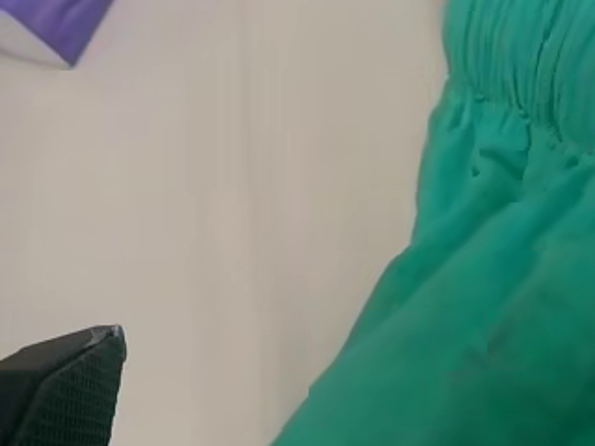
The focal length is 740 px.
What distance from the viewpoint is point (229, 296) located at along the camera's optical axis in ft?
1.127

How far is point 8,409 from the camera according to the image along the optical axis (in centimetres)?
7.4

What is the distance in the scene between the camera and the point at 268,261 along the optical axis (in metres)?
0.341

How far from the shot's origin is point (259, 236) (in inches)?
13.76

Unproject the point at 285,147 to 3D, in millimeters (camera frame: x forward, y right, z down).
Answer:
(365, -6, -37)

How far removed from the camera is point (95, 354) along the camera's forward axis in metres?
0.094

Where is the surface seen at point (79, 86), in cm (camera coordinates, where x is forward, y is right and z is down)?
(47.0, -13.7, -8.5)

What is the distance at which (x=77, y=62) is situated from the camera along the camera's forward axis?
1.578ft

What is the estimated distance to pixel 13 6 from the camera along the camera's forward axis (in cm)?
44.1

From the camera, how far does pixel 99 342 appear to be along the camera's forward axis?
0.315 feet

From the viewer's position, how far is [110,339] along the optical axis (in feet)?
0.333
